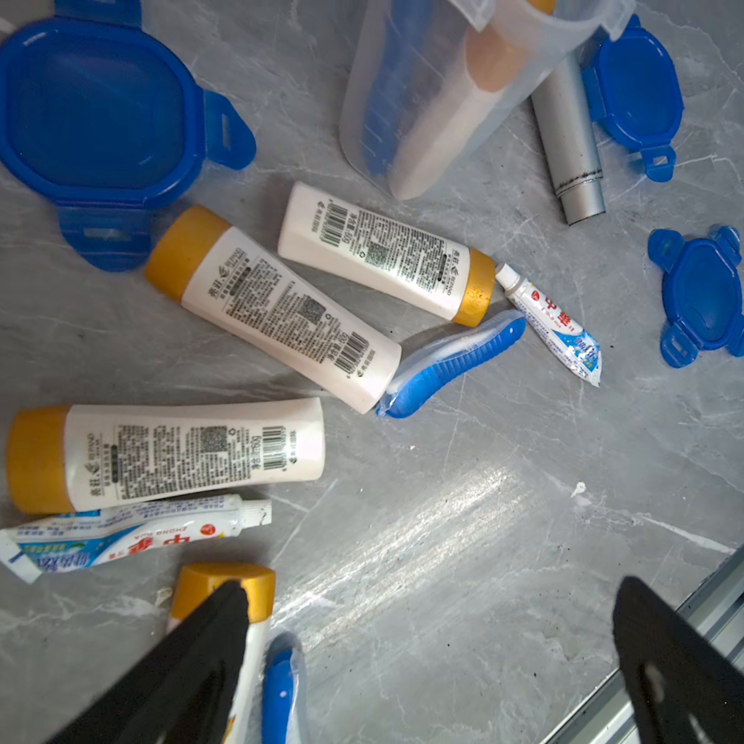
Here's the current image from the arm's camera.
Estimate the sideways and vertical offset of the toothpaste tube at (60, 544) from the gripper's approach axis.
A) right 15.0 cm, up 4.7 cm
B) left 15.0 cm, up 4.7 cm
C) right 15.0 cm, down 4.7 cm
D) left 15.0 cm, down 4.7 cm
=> D
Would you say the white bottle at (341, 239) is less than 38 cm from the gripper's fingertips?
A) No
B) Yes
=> B
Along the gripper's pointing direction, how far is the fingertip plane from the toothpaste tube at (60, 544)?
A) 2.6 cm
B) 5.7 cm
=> B
